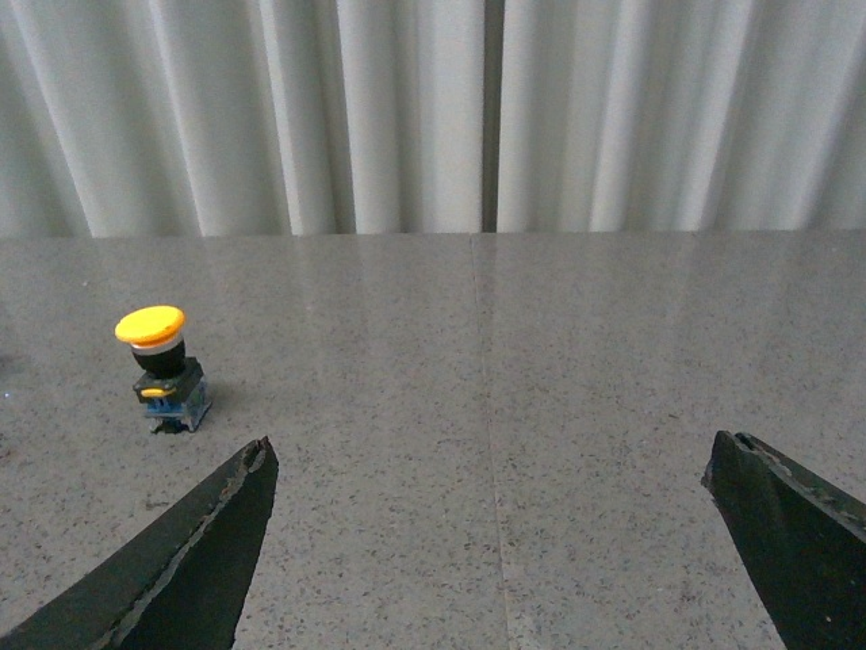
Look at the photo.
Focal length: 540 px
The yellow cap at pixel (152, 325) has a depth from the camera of 0.31 m.
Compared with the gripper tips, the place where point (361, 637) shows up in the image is lower.
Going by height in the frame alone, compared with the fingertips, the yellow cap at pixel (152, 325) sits higher.
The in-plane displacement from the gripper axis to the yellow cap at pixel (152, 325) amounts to 0.17 m left and 0.08 m down.
